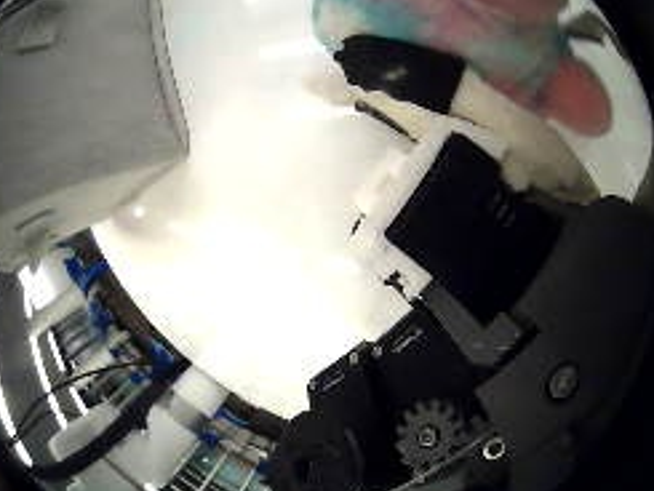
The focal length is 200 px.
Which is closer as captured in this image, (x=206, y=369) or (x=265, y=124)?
(x=265, y=124)

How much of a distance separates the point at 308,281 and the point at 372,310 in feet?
0.14

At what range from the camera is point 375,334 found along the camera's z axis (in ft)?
0.41

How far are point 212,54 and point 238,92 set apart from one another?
34 millimetres

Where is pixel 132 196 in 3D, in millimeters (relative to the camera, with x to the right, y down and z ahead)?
(-179, -42, 130)

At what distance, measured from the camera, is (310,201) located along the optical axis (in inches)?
3.79

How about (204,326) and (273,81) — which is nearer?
(273,81)

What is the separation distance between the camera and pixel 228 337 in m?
0.19

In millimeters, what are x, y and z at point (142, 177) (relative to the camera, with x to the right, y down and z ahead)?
(-119, -42, 93)

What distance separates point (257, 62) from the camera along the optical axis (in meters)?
0.07

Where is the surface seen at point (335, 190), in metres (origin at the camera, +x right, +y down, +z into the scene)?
(0.004, -0.025, 0.091)

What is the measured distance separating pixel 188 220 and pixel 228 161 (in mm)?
64

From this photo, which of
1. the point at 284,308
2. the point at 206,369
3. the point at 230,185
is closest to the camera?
the point at 230,185

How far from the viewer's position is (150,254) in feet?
0.56

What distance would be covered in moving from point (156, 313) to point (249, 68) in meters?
0.36

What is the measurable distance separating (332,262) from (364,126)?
0.225 feet

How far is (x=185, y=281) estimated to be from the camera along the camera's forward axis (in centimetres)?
16.6

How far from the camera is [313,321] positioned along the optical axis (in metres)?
0.13

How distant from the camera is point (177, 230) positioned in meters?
0.14

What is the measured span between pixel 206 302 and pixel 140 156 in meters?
0.14

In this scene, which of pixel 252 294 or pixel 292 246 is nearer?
pixel 292 246

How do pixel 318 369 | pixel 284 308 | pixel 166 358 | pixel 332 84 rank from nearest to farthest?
pixel 332 84 < pixel 284 308 < pixel 318 369 < pixel 166 358

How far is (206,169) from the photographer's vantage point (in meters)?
0.10
